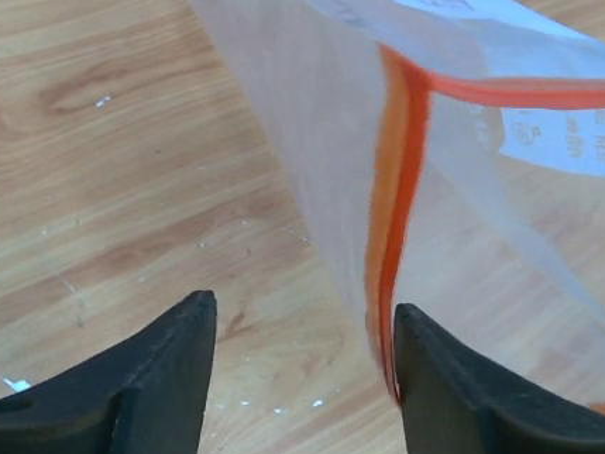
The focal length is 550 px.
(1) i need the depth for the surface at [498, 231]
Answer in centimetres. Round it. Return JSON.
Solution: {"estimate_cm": 41}
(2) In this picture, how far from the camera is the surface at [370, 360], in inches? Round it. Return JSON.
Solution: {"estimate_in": 14}
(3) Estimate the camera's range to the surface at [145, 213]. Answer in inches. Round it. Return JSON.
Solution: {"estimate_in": 12}
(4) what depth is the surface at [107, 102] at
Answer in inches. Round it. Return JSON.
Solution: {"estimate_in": 12}
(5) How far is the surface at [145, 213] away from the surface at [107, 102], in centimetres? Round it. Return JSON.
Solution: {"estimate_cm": 7}
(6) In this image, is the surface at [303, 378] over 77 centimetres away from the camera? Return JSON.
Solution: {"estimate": false}
